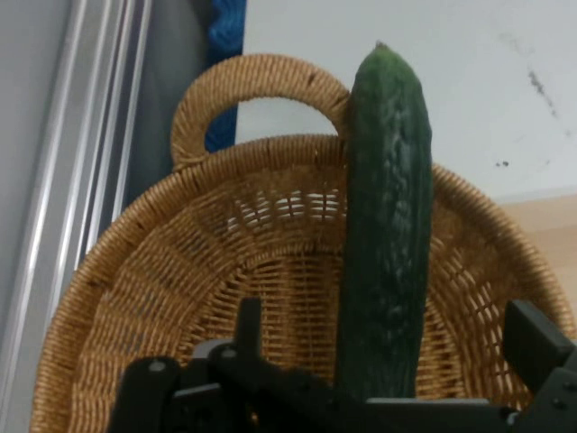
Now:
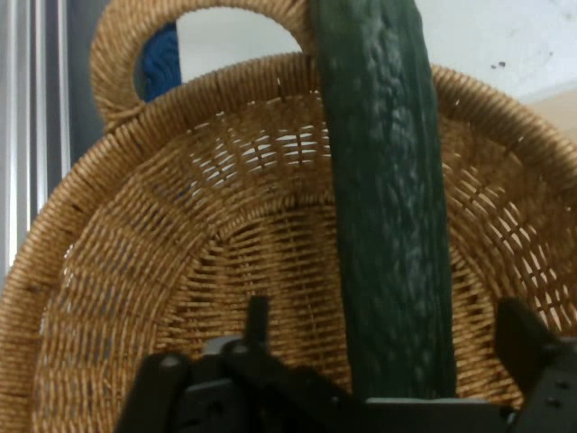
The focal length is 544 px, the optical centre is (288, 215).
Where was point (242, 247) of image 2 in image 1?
[263, 278]
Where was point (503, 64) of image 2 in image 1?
[506, 163]
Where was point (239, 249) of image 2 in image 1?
[260, 279]
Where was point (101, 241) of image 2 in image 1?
[151, 254]
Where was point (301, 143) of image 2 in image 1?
[326, 202]
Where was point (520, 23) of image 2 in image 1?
[527, 132]
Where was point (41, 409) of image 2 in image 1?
[80, 381]
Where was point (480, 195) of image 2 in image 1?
[464, 271]
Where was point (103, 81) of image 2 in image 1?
[181, 134]
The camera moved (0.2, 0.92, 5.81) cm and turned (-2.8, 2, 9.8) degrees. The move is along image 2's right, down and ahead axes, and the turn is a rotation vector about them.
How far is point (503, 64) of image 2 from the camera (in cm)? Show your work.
In image 1: (506, 163)
Lens distortion: small
Corrected for the turn = (506, 163) rotated by (2.8, -2, -9.8) degrees = (472, 102)
Shift in y = 102 - 64 = 38 px
Pixels from centre = 102 - 215 = -113 px
Depth = (focal length * move down - pixels from centre * move ahead) / shift = (544 * 0.92 - (-113) * 5.81) / 38 = (500.48 - (-656.53)) / 38 = 1157.01 / 38 = 30.4 cm
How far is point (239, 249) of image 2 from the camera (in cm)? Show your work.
In image 1: (260, 279)
Lens distortion: small
Corrected for the turn = (260, 279) rotated by (2.8, -2, -9.8) degrees = (250, 258)
Shift in x = 250 - 239 = 11 px
Pixels from centre = 250 - 288 = -38 px
Depth = (focal length * move right - pixels from centre * move ahead) / shift = (544 * 0.2 - (-38) * 5.81) / 11 = (108.8 - (-220.78)) / 11 = 329.58 / 11 = 30.0 cm
